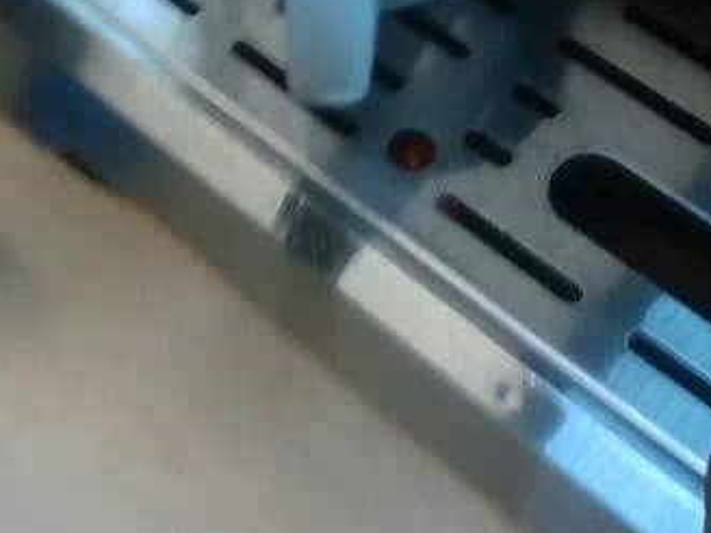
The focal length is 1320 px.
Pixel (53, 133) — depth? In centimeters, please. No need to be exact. Approximately 33 centimeters.
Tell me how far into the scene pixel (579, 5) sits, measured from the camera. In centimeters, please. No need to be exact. Approximately 31 centimeters.
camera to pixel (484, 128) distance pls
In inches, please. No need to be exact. Approximately 12 inches.
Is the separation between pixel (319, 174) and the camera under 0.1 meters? No.
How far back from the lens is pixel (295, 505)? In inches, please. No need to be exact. Approximately 12 inches.
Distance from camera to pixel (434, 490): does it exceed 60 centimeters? No.
